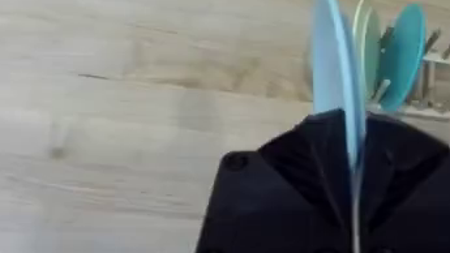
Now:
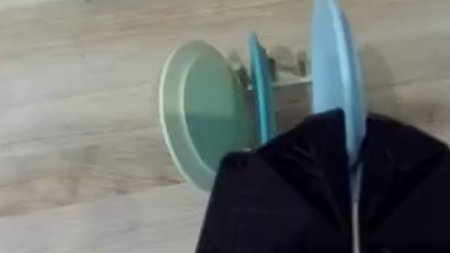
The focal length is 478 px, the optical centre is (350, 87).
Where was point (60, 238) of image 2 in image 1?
[218, 113]
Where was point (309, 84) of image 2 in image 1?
[423, 63]
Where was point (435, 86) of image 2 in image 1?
out of view
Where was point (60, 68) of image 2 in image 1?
out of view
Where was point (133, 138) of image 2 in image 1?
[288, 62]
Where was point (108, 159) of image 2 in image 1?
[267, 70]
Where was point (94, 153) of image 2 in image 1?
[258, 63]
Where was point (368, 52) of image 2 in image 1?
out of view
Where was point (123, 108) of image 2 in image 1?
[286, 39]
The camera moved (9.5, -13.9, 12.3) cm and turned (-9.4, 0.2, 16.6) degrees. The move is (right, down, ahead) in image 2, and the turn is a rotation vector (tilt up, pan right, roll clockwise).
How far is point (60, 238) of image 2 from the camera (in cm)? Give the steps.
In image 1: (218, 113)
Lens distortion: small
With the camera's turn undone = (218, 113) rotated by (9.4, -0.2, -16.6) degrees = (218, 72)
Shift in y = 72 - 238 = -166 px
Pixels from centre = 72 - 87 = -15 px
Depth = (focal length * move down - pixels from centre * move ahead) / shift = (478 * (-13.9) - (-15) * 12.3) / (-166) = (-6644.2 - (-184.5)) / (-166) = -6459.7 / (-166) = 38.9 cm
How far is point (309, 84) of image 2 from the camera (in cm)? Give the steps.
In image 1: (423, 63)
Lens distortion: small
With the camera's turn undone = (423, 63) rotated by (9.4, -0.2, -16.6) degrees = (402, -36)
Shift in y = -36 - 84 = -120 px
Pixels from centre = -36 - 87 = -123 px
Depth = (focal length * move down - pixels from centre * move ahead) / shift = (478 * (-13.9) - (-123) * 12.3) / (-120) = (-6644.2 - (-1512.9)) / (-120) = -5131.3 / (-120) = 42.8 cm
